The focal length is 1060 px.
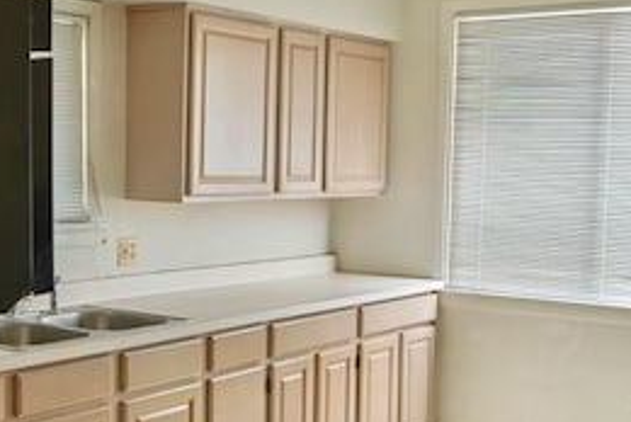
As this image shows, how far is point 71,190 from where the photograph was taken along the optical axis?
3.92 meters

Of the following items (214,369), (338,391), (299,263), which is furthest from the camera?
(299,263)

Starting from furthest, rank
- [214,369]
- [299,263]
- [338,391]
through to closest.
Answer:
[299,263]
[338,391]
[214,369]

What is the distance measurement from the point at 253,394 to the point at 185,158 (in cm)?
91

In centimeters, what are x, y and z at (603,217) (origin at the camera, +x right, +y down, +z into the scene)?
(124, 3, 477)

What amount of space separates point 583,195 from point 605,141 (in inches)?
9.8

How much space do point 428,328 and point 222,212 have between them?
1.15 meters

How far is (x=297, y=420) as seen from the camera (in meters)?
4.14

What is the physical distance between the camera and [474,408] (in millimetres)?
5024

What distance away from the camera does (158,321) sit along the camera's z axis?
12.1ft

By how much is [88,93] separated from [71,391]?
4.38 ft

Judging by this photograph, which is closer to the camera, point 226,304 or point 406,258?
point 226,304

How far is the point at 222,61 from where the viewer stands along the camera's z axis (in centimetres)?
411

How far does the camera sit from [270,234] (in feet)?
16.3

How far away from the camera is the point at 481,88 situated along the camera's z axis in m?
5.04

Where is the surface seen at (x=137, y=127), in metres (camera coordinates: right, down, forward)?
(-0.69, -0.32, 4.06)

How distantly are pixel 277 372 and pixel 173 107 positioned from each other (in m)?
1.07

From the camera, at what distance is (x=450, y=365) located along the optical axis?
16.7ft

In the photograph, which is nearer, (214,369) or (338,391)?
(214,369)

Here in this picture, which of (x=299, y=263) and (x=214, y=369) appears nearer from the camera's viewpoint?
(x=214, y=369)

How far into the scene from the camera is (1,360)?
282 centimetres

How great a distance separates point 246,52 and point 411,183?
132cm

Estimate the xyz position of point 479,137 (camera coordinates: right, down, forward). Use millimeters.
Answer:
(753, -341, 5050)
